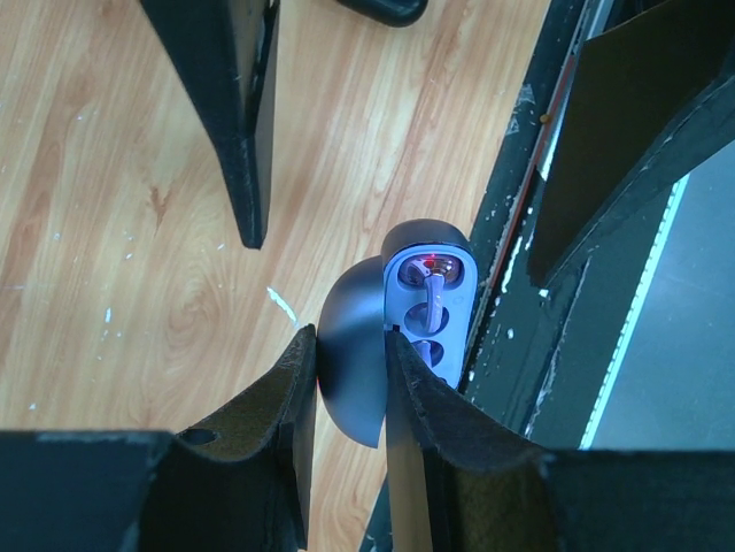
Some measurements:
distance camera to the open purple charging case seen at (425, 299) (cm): 14.0
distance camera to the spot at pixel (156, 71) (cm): 28.8
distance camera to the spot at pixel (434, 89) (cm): 33.6
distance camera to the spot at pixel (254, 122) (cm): 10.8
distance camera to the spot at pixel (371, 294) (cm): 12.0
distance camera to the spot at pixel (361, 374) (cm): 13.0
